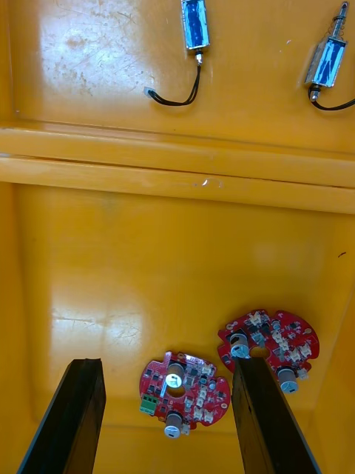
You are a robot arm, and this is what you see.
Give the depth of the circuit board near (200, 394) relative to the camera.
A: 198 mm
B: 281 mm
B

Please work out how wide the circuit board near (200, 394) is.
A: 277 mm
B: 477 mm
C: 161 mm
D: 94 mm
D

